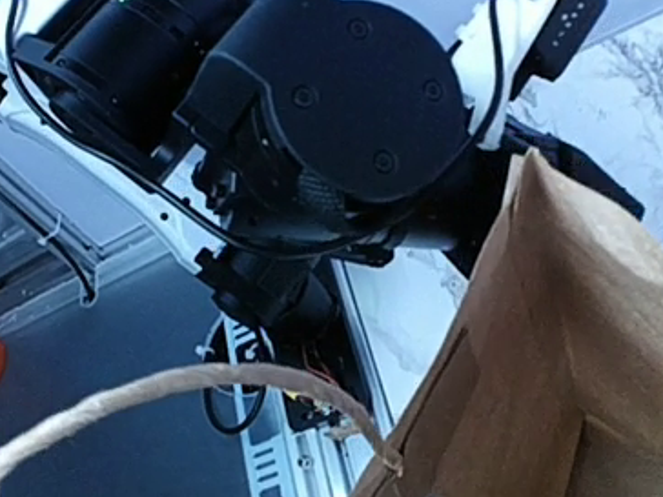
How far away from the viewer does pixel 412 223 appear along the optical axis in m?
0.247

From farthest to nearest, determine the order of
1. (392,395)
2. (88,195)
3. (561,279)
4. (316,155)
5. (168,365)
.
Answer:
(88,195)
(168,365)
(392,395)
(561,279)
(316,155)

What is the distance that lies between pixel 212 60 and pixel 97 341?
22.01 inches

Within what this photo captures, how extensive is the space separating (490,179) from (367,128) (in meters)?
0.108

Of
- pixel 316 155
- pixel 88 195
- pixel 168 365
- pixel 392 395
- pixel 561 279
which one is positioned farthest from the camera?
pixel 88 195

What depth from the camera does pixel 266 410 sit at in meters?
0.522

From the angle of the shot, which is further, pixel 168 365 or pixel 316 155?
pixel 168 365

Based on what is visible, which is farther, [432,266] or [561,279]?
[432,266]

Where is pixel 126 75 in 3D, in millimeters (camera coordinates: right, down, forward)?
(-73, -61, 210)

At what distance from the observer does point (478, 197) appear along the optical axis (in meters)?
0.252

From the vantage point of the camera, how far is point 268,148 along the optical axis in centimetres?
16.6

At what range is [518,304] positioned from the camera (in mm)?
197

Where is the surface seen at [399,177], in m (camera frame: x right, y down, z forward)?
(0.018, -0.018, 0.161)

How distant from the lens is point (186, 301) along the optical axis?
62.5cm

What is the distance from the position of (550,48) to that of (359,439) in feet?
1.100

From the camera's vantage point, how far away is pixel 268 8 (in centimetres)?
15.8

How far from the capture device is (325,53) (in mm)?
160

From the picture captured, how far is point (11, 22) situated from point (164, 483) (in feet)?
1.359

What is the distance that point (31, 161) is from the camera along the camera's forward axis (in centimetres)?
61.6

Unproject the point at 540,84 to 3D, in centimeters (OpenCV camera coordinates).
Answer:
(21.2, -16.3, 59.8)

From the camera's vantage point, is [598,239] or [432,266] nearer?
[598,239]

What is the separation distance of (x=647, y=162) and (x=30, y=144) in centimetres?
60.4

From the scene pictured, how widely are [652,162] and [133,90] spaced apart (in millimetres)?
454
